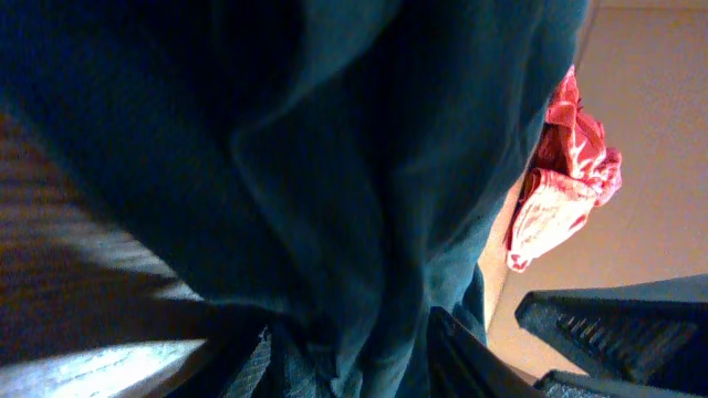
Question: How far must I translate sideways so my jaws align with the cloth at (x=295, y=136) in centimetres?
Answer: Around 1.1 cm left.

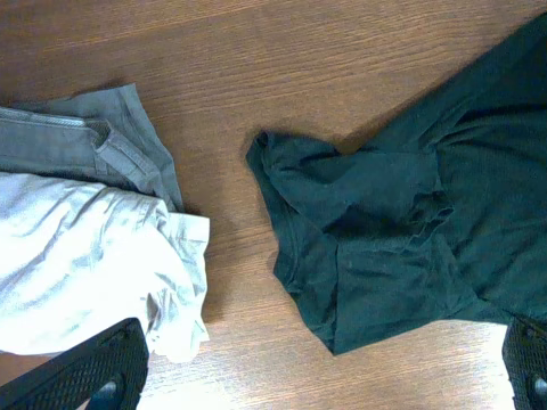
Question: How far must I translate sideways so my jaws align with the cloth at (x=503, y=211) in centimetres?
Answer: Around 19.2 cm right.

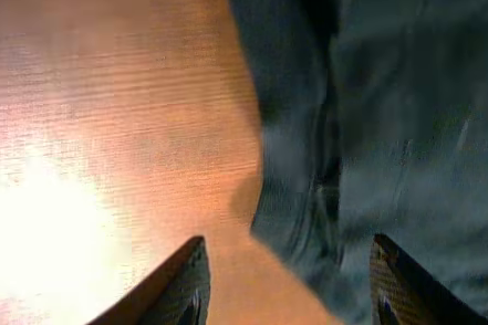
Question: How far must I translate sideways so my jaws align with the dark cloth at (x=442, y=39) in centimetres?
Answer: Around 5.3 cm right.

